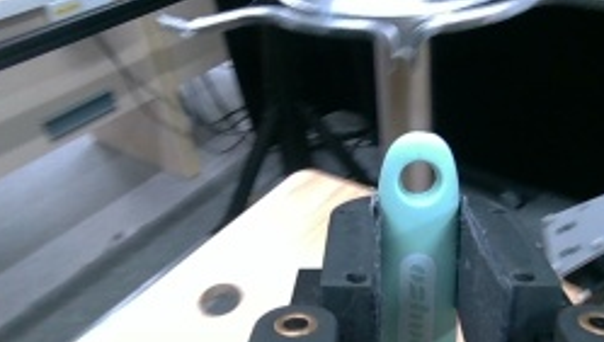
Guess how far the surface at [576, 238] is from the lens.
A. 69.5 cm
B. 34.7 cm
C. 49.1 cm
B

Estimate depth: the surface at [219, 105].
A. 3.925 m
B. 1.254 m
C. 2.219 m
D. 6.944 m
C

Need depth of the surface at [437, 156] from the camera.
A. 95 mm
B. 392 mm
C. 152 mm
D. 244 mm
A

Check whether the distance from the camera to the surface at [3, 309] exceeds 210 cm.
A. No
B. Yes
A

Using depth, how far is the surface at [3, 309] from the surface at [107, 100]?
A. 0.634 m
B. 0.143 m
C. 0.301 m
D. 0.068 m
A

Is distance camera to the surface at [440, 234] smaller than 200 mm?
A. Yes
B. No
A

